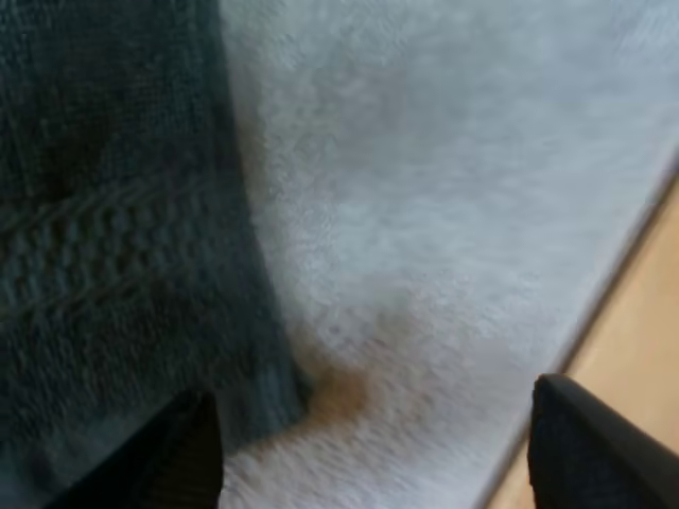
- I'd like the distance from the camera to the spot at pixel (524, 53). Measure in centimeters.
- 17.7 cm
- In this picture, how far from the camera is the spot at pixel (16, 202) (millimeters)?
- 146 mm
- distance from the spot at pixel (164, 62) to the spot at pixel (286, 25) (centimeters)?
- 3.0 cm
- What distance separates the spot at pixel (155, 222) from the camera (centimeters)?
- 15.4 cm
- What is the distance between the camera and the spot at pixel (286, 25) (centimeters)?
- 15.6 cm
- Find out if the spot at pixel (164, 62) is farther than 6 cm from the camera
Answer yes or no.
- yes
